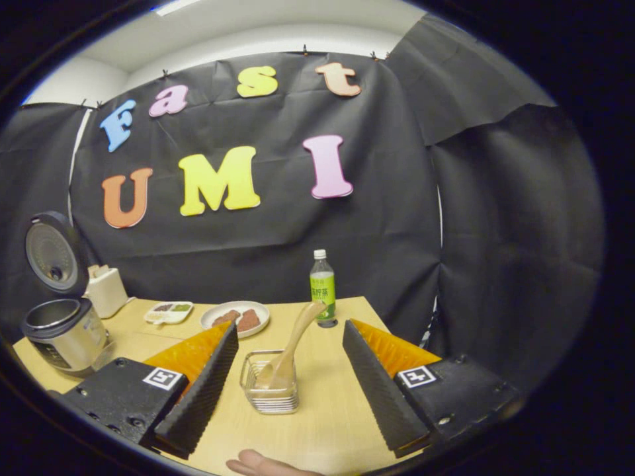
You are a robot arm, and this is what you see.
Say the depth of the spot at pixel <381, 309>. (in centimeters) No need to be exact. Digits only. 86
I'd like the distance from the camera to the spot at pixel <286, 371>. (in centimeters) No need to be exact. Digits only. 24
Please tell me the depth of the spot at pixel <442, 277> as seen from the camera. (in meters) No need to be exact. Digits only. 0.83
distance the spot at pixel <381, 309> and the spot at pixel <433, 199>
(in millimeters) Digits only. 583
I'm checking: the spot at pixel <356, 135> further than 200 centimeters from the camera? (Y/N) N
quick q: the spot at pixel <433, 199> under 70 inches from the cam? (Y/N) Y
